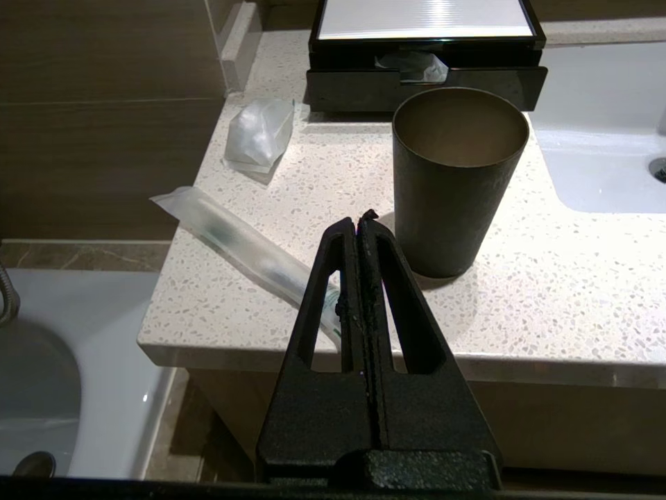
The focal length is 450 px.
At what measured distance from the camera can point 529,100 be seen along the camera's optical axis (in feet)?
1.364

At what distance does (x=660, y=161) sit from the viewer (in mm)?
605

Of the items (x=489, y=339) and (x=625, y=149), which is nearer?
(x=489, y=339)

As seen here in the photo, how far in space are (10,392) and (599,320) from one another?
38.87 inches

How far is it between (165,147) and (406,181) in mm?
397

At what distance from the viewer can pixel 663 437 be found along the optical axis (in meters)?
0.429

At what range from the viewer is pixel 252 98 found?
0.491m

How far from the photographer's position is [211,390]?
0.411 metres

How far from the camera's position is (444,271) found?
0.318 m

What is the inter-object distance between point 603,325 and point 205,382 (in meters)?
0.313

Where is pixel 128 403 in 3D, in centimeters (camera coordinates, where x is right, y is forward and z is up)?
(-24.0, 51.6, -17.9)

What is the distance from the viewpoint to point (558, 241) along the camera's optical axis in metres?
0.344

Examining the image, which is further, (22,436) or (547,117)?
(22,436)

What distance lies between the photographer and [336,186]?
0.394 meters

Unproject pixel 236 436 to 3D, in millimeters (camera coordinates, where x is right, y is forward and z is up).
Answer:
(-117, 539, -226)

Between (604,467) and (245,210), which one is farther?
(604,467)

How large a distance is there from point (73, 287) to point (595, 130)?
0.761m

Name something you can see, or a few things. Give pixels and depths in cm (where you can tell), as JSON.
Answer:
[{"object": "clear packet", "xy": [259, 132]}, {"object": "dark cup", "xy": [454, 176], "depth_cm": 24.1}, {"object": "bench", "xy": [568, 292], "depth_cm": 31.5}, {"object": "wrapped toothbrush", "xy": [242, 244], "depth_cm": 34.1}]
